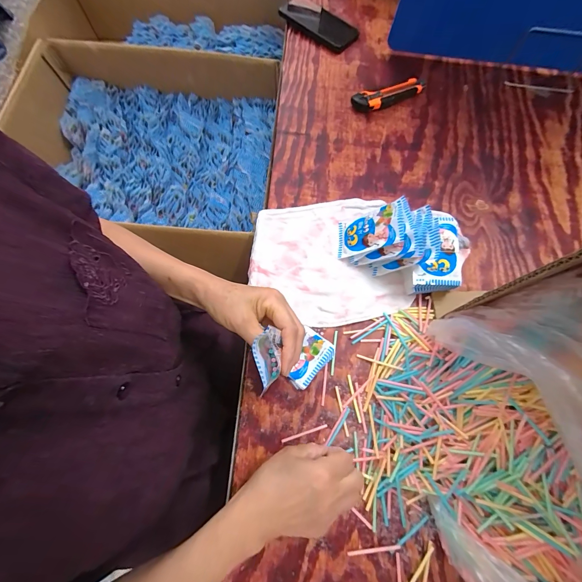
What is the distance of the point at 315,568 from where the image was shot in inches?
13.27

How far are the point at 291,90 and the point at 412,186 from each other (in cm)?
29.6

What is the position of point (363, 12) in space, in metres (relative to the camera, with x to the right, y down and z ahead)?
(0.162, -0.615, 0.634)

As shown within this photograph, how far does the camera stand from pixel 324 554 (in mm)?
341

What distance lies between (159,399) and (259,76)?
0.659 m

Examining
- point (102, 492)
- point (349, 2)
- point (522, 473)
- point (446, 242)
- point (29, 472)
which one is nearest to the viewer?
point (29, 472)

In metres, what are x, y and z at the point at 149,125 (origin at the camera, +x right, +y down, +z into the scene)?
(-0.329, -0.389, 0.690)

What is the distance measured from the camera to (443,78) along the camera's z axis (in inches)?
22.17

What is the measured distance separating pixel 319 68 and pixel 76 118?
0.570 m

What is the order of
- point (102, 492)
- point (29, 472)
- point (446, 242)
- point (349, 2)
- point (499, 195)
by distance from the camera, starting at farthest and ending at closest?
point (349, 2) > point (499, 195) > point (446, 242) > point (102, 492) > point (29, 472)

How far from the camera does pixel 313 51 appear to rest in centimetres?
58.1

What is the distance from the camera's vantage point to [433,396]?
37.3 cm

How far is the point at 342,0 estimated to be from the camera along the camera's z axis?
0.622 m

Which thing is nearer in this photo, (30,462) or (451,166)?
(30,462)

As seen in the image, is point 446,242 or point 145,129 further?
point 145,129

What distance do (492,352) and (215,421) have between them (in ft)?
1.271

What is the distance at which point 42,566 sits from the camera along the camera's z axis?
18.6 cm

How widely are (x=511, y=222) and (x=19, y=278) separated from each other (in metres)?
0.631

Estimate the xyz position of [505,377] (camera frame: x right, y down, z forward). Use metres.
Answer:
(0.266, 0.106, 0.352)

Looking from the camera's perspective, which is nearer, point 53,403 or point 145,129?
point 53,403

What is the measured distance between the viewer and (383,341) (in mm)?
414

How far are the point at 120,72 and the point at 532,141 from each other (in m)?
0.892

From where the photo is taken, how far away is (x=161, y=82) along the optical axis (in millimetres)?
698
